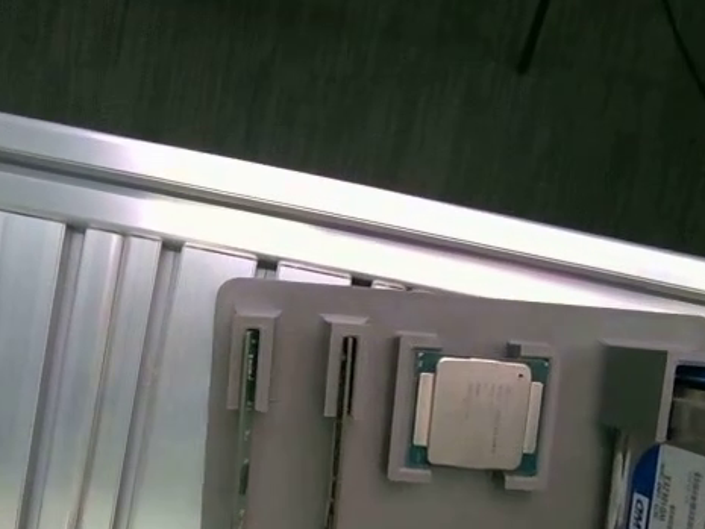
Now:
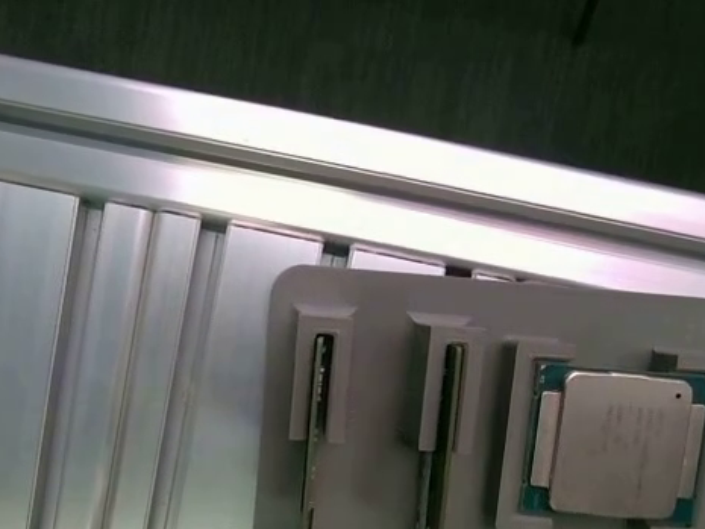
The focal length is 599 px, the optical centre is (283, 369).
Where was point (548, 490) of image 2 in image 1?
[426, 448]
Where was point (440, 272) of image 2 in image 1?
[347, 282]
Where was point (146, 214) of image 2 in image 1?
[118, 238]
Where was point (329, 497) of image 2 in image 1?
[262, 457]
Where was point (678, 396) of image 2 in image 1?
[520, 376]
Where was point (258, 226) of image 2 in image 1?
[206, 247]
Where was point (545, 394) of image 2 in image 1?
[422, 375]
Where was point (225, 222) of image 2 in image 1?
[180, 244]
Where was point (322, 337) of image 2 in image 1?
[250, 331]
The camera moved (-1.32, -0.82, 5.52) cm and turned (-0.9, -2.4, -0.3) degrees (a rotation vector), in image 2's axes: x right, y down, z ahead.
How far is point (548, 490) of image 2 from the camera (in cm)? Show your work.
Same point in image 1: (426, 448)
Lens distortion: small
Corrected for the turn = (426, 448) rotated by (0.9, 2.4, 0.3) degrees = (452, 440)
Shift in x = 452 - 548 = -96 px
Pixels from centre = 452 - 283 = 169 px
Depth = (focal length * move right - pixels from centre * move ahead) / shift = (599 * (-1.32) - 169 * 5.52) / (-96) = (-790.68 - 932.88) / (-96) = -1723.56 / (-96) = 18.0 cm
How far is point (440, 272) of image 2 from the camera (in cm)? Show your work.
Same point in image 1: (347, 282)
Lens distortion: small
Corrected for the turn = (347, 282) rotated by (0.9, 2.4, 0.3) degrees = (373, 272)
Shift in x = 373 - 440 = -67 px
Pixels from centre = 373 - 283 = 90 px
Depth = (focal length * move right - pixels from centre * move ahead) / shift = (599 * (-1.32) - 90 * 5.52) / (-67) = (-790.68 - 496.8) / (-67) = -1287.48 / (-67) = 19.2 cm
